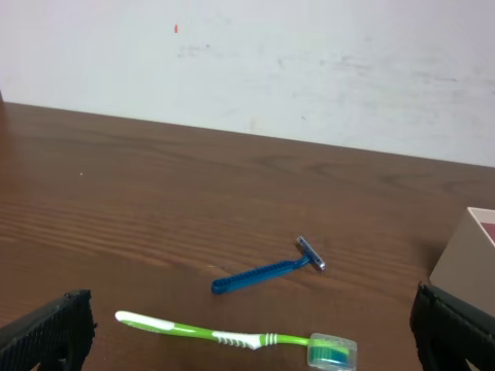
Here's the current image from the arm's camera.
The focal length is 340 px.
offset to the green toothbrush, gripper frame = 67mm right / 151mm down / 102mm forward
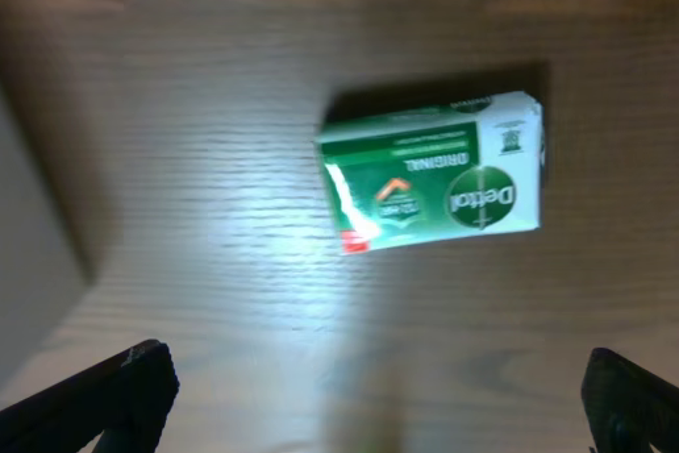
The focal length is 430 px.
offset to the green box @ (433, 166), gripper frame = 24mm right / 22mm up / 90mm forward
